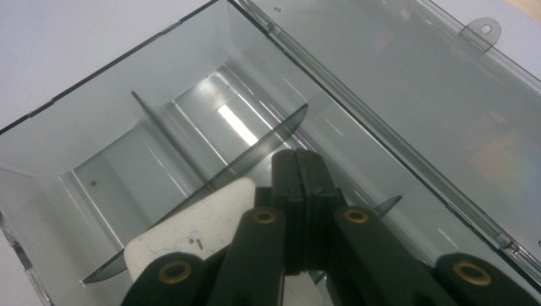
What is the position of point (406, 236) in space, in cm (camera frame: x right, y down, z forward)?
(6.7, 4.1, 13.5)

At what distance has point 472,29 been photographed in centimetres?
17.6

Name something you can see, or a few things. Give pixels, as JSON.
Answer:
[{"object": "thin curved divider", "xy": [211, 185]}, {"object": "white card", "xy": [190, 232]}]

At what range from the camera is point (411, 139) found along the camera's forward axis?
6.21 inches

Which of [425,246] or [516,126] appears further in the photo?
[516,126]

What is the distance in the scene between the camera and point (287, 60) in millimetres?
124

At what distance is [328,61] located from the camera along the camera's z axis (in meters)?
0.172

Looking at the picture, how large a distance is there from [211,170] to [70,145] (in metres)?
0.067

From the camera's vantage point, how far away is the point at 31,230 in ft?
0.341

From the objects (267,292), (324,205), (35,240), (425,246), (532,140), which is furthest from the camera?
(532,140)

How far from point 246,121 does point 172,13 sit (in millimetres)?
94

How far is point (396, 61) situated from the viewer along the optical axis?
0.173 meters

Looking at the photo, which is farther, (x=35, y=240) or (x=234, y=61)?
(x=234, y=61)

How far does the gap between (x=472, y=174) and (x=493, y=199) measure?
0.053 ft

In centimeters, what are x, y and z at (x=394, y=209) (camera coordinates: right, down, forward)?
(6.1, 2.8, 13.5)

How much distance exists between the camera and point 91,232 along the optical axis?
137mm

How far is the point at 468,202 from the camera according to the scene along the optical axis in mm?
144

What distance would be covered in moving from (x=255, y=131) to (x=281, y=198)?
8.3cm
